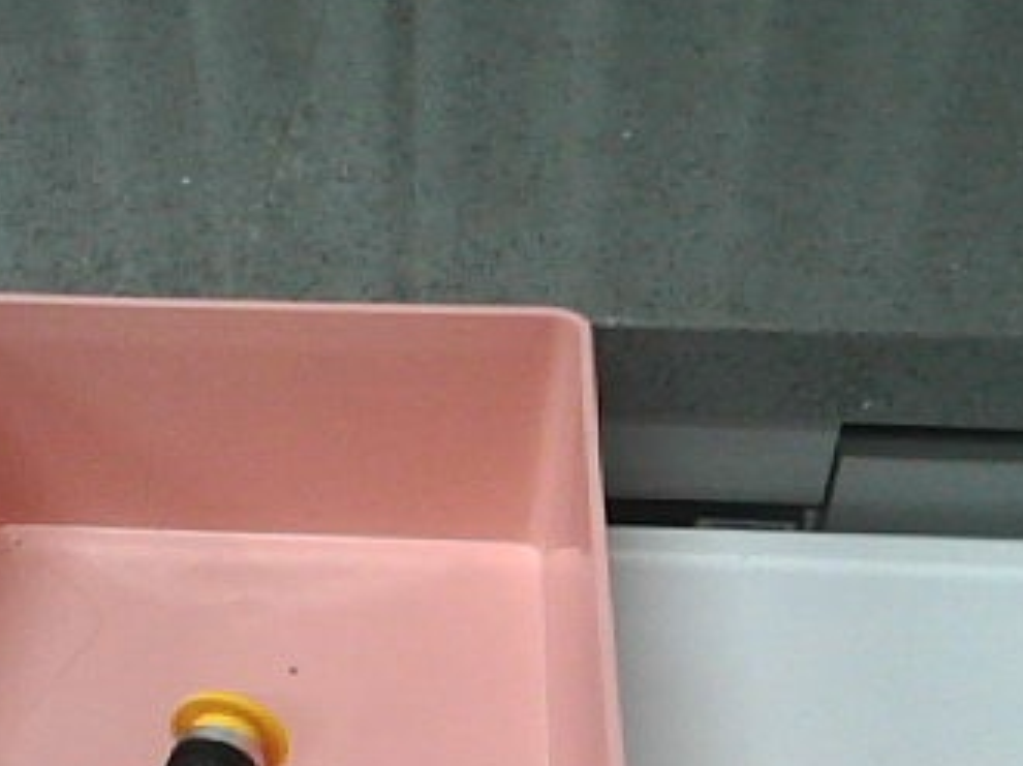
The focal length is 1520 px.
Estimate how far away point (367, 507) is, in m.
0.584
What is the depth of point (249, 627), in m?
0.556
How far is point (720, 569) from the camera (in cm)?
58.0
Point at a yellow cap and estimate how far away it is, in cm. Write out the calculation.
Position in the image: (206, 711)
Opposite edges: (180, 704), (290, 745)
Size in the image = √((290 − 180)² + (745 − 704)²) = 117 px
Real size ≈ 3.7 cm
Distance from the camera = focal length × real size / size in the image = 1520 × 3.7 / 117 = 48.1 cm
